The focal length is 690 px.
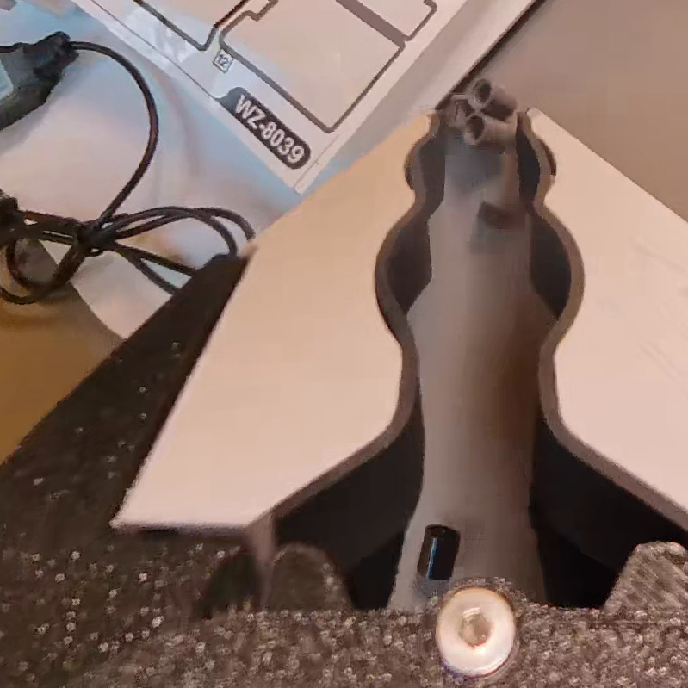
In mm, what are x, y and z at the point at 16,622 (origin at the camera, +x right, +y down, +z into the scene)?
(-25, 21, 69)

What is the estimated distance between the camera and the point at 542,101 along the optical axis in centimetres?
14.2

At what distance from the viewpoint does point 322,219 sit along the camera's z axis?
104mm

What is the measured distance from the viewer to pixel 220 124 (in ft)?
0.55

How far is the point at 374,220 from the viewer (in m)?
0.10

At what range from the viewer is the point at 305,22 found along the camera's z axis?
148mm

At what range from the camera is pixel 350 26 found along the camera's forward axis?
145 mm

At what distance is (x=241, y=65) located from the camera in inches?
5.96

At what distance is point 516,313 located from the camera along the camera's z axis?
148mm

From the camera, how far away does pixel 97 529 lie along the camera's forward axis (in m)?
0.07
